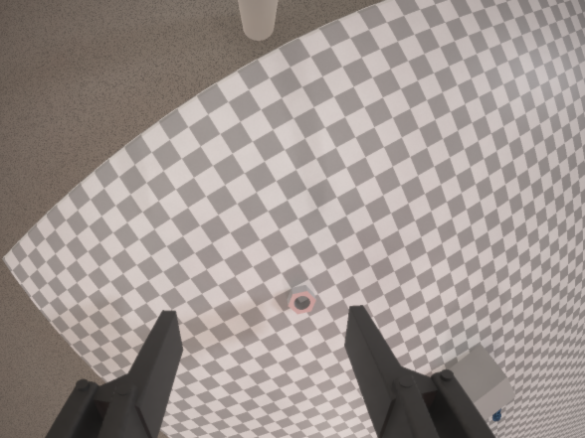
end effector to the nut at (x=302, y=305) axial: 3.0 cm
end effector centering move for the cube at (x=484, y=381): Right: 14.7 cm, down: 6.2 cm
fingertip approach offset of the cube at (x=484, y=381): 0.5 cm
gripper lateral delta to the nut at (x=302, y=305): Right: 2.1 cm
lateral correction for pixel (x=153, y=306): Left
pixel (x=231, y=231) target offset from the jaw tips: Left: 1.5 cm, up: 3.5 cm, forward: 3.2 cm
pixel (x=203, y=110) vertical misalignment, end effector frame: Up: 9.3 cm
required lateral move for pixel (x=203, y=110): Left
